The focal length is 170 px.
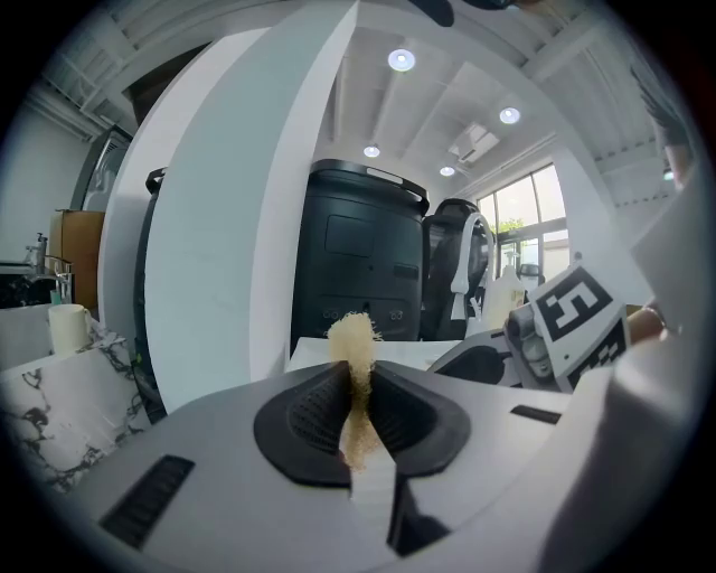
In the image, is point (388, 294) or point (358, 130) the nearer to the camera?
point (388, 294)

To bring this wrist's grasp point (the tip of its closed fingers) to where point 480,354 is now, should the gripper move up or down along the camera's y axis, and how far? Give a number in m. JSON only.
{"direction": "down", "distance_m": 0.022}

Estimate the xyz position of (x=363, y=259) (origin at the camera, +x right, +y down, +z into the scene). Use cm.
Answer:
(2.4, -7.2, 53.5)

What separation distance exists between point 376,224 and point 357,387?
0.53 meters

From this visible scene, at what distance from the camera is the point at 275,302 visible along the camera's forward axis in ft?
0.94

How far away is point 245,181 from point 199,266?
0.424 feet

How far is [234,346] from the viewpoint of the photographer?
0.607ft

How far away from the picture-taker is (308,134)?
320mm

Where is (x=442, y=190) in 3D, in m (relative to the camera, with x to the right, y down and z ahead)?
(2.992, -3.132, 5.031)

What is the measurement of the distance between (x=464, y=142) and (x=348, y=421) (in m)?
6.19

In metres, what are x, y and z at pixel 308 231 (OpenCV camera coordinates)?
(-0.145, -0.155, 0.496)

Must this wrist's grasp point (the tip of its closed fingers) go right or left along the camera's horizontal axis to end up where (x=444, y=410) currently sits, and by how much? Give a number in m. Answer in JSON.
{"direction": "right", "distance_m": 0.024}

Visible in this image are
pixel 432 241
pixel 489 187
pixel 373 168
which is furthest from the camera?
pixel 489 187

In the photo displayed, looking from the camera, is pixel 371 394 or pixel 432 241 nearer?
pixel 371 394

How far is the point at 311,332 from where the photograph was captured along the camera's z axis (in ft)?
1.63

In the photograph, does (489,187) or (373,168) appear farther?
(489,187)

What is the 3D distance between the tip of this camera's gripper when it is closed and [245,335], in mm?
168

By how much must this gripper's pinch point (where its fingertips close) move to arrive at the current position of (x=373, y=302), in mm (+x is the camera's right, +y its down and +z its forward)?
(50, 17, 440)

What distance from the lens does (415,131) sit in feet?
13.09

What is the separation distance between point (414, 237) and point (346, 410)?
62.5cm

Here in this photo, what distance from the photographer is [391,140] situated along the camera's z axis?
14.991 ft

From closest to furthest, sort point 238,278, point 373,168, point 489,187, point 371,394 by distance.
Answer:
point 371,394 < point 238,278 < point 373,168 < point 489,187

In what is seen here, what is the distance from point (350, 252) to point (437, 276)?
537 mm

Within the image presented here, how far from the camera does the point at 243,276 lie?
0.19 metres

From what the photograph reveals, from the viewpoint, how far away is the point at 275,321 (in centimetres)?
29.4

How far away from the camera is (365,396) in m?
0.10

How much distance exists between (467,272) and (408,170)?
20.392ft
